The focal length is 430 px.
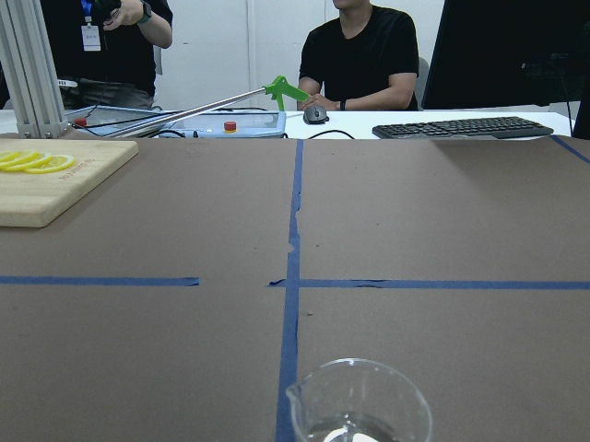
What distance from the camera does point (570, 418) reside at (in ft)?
0.726

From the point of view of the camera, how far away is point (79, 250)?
0.370 meters

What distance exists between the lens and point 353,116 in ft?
4.166

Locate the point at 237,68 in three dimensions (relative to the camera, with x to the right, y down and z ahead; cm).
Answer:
(-33.5, -86.4, 243.5)

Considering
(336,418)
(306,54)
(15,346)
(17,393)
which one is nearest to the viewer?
(336,418)

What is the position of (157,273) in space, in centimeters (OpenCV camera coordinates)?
(-11.1, 4.3, 34.0)

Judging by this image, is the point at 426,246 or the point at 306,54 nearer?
the point at 426,246

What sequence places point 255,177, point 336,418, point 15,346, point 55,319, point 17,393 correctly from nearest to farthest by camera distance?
1. point 336,418
2. point 17,393
3. point 15,346
4. point 55,319
5. point 255,177

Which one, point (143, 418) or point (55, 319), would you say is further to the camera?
point (55, 319)

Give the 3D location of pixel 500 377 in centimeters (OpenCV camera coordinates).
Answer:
(11.8, 9.1, 24.6)

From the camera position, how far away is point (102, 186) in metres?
0.502

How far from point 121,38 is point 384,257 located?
1.537 meters

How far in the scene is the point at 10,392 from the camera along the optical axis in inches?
9.17

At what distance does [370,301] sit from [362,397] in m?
0.108

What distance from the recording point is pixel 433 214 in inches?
17.38

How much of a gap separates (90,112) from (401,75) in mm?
1047

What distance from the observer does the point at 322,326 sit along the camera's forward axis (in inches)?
11.17

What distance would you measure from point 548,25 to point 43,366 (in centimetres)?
83.5

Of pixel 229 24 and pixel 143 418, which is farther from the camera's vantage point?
pixel 229 24

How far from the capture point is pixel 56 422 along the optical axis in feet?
0.710

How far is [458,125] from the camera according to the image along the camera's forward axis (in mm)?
1095

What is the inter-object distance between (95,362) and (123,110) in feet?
3.516

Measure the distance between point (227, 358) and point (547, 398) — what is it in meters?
0.182
